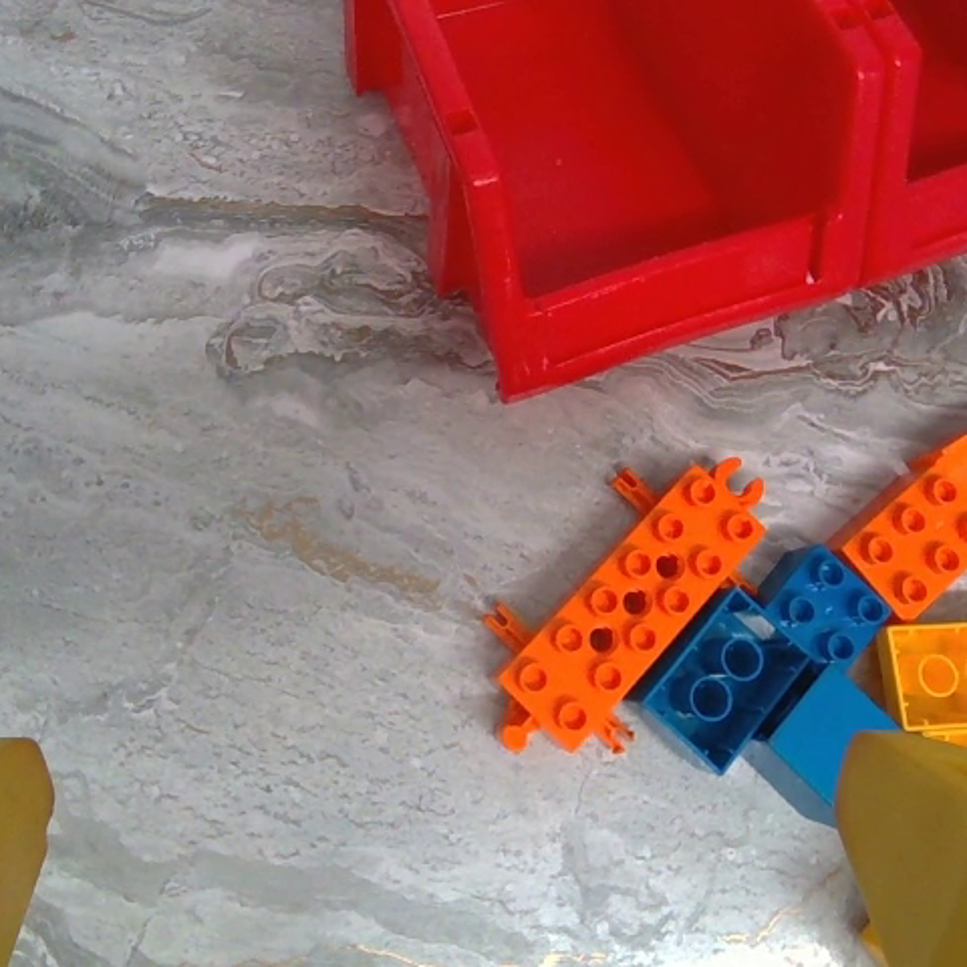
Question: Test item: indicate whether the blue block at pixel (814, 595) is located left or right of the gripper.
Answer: Right.

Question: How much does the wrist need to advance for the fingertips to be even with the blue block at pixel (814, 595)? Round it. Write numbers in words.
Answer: Fourteen centimetres.

